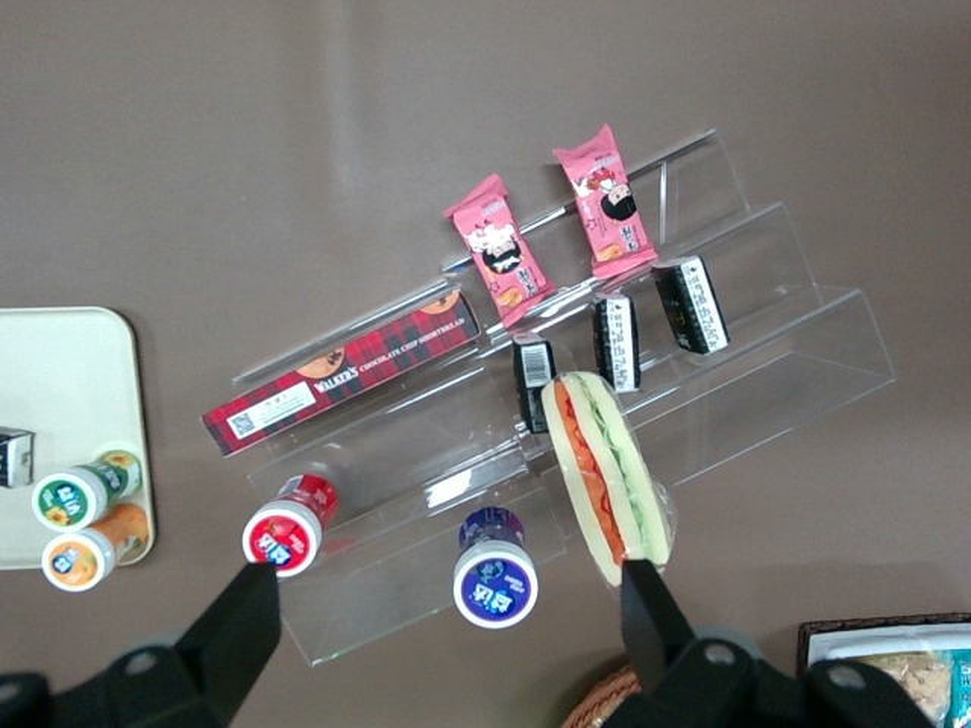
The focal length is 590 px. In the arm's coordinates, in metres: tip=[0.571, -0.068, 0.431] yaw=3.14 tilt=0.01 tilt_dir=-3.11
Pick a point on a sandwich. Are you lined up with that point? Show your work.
Sandwich: at (609, 476)
Going straight down, the gripper lands at: (480, 363)
Offset right in the picture ≈ 0.086 m
Offset up in the picture ≈ -0.051 m
Picture right, in the arm's axes = (cos(yaw), sin(yaw)) = (cos(3.14), sin(3.14)) = (-1.000, 0.002)
Picture up, in the arm's axes = (-sin(yaw), cos(yaw)) = (-0.002, -1.000)
Move = offset right · picture right + offset up · picture up = 0.086 · (-1.000, 0.002) + (-0.051) · (-0.002, -1.000) = (-0.086, 0.051) m
New position = tip + move = (0.571, -0.068) + (-0.086, 0.051) = (0.485, -0.017) m
Distance to move = √((-0.086)² + 0.051²) = 0.100 m
Lined up (within 0.02 m)? 0.100 ≥ 0.02, so no
